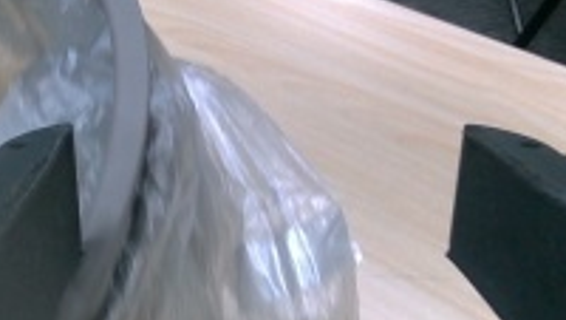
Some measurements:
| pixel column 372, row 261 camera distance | 38.3 centimeters |
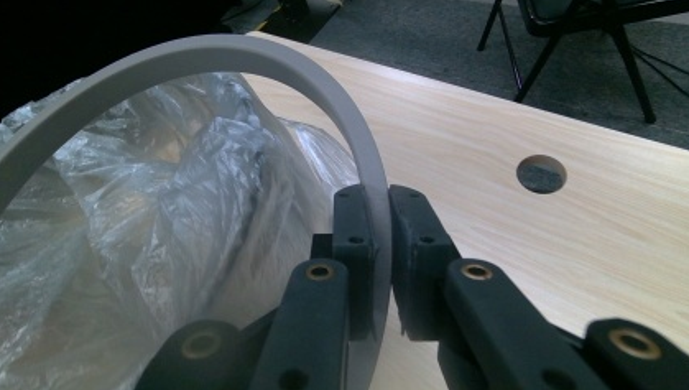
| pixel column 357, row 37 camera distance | 158.7 centimeters |
